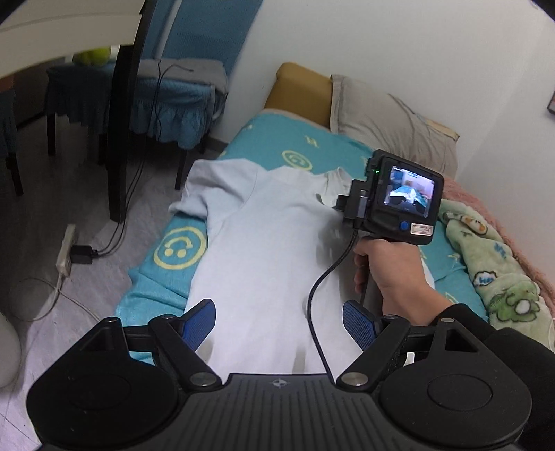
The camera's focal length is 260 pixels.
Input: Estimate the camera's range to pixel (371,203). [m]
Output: 0.254 m
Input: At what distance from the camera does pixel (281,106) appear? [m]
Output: 0.926 m
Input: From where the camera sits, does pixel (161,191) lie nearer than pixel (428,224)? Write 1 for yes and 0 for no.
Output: 0
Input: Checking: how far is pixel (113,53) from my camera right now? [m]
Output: 0.638 m
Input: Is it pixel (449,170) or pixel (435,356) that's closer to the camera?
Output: pixel (435,356)
